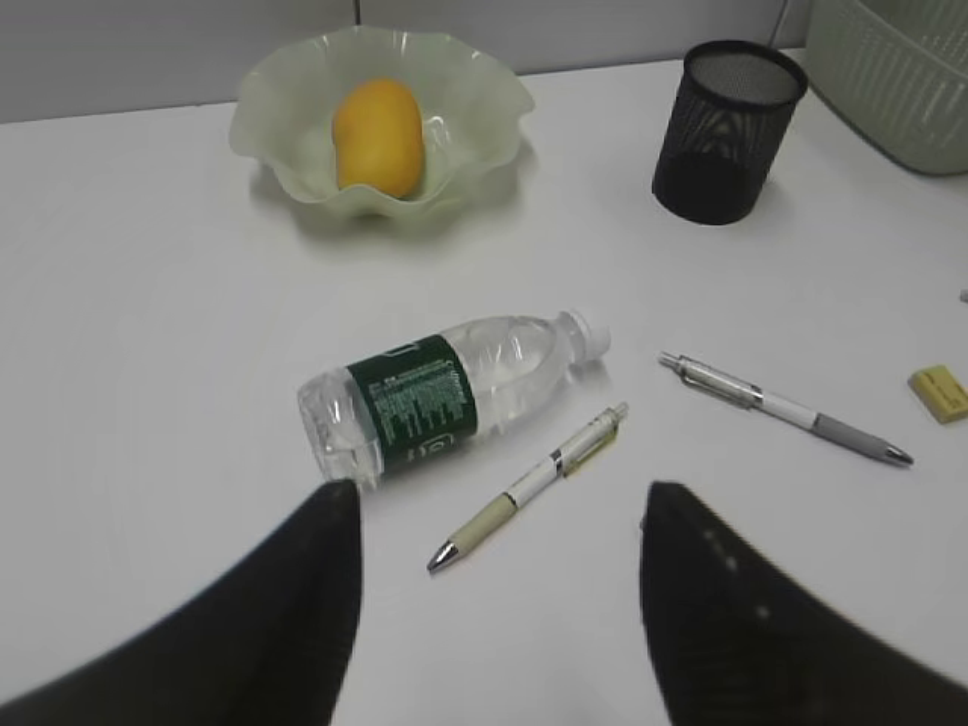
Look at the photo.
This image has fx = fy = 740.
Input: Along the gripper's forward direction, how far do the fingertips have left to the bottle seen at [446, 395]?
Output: About 241 mm.
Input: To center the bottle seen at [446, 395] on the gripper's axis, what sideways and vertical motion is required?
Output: Move the gripper 23 mm to the left and 88 mm down.
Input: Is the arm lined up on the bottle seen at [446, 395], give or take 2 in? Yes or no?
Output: No
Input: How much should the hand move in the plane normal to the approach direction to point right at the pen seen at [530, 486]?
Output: The alignment correction needed for the pen seen at [530, 486] in the gripper's frame is 20 mm to the right and 140 mm down.
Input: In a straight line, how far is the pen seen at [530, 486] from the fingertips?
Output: 277 mm from the fingertips.
